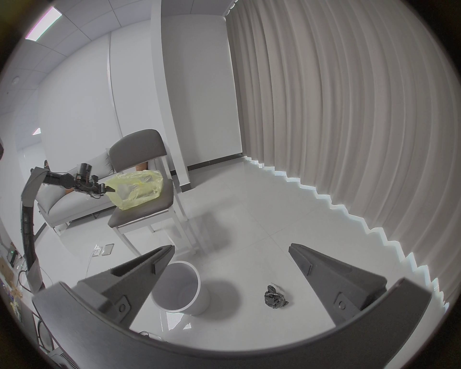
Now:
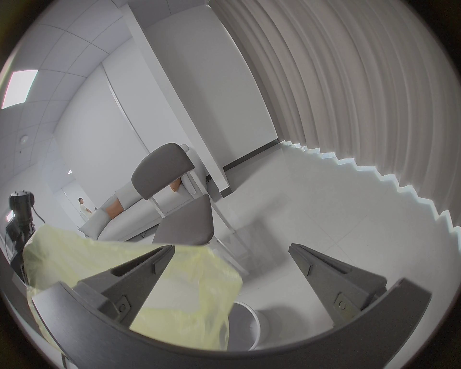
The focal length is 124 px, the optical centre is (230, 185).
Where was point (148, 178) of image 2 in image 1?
[124, 153]
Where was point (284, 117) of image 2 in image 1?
[251, 135]
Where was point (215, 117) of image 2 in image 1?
[192, 119]
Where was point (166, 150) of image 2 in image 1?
[147, 133]
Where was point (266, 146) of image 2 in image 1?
[230, 157]
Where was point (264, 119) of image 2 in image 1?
[234, 133]
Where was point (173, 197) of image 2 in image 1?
hidden
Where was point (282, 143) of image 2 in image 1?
[244, 157]
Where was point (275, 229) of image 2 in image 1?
[222, 221]
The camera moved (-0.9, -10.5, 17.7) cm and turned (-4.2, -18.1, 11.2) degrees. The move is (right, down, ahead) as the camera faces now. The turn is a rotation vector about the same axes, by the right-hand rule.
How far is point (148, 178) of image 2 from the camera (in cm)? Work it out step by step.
Same point in image 1: (124, 153)
Lens distortion: too large to triangulate
Depth by eye ≈ 64.8 cm
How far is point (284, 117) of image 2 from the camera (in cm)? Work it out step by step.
Same point in image 1: (251, 135)
Lens distortion: too large to triangulate
Depth by eye ≈ 149.6 cm
